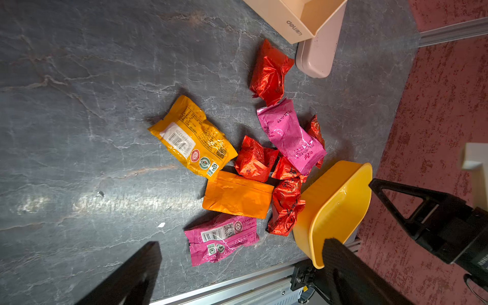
Q1. teleop check: sideways distance from claw to the pink printed packet seen at (300, 147)? Use centimeters. Digits only. Use signs: + is left.
A1. -9

Q2. sideways and vertical correction to aim the gripper at the yellow barcode packet seen at (195, 142)? Use centimeters. Digits only. Positive means left and down.
A2. [5, -1]

Q3. gripper pushed 5 centimeters where it points... still short of the yellow barcode packet seen at (195, 142)? Write 1 for yes and 0 for no.
A3. 1

Q4. Compute the distance along the gripper's forward axis from the finger tips to the pink printed packet seen at (300, 147). Use centimeters. Digits only.
A4. 18

